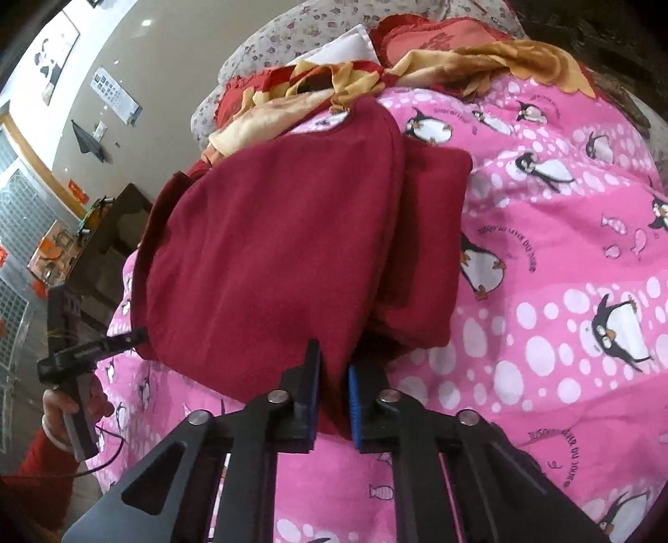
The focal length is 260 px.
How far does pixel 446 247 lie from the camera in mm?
118

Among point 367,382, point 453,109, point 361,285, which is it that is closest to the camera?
point 367,382

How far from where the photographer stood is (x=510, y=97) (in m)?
0.227

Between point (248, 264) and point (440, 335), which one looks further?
point (248, 264)

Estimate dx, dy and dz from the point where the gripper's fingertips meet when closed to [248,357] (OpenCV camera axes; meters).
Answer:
(-0.049, 0.006, 0.005)

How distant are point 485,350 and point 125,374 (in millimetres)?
477

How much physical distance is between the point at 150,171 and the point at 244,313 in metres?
1.816

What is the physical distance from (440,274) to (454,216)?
0.118ft

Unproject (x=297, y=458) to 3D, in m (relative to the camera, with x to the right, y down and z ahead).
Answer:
(-0.022, 0.105, 0.125)

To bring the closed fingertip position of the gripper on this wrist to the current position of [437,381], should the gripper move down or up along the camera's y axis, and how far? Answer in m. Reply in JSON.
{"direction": "down", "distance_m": 0.019}

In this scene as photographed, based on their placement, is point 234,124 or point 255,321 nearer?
point 255,321

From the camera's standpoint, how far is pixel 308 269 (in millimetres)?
126

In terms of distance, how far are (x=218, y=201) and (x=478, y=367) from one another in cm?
22.0

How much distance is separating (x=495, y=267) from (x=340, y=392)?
123mm

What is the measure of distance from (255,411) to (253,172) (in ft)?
0.523

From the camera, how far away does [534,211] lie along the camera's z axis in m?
0.136

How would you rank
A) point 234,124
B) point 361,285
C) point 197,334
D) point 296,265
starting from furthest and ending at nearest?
point 234,124, point 197,334, point 296,265, point 361,285

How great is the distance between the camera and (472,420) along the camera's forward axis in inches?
2.48

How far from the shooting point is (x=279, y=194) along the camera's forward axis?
0.513 feet

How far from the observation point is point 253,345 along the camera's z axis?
134 millimetres

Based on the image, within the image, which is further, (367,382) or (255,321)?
(255,321)

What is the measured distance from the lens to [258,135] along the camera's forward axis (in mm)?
306

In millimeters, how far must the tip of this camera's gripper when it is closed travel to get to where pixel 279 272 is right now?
51

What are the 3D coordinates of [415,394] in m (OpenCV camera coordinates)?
(0.045, 0.062, 0.128)

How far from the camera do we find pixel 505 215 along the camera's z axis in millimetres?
151

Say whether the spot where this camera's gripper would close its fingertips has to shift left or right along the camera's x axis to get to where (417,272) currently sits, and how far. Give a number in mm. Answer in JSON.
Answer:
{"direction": "right", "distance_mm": 37}

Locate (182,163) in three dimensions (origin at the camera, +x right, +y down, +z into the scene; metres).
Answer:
(-0.936, -0.723, 1.260)
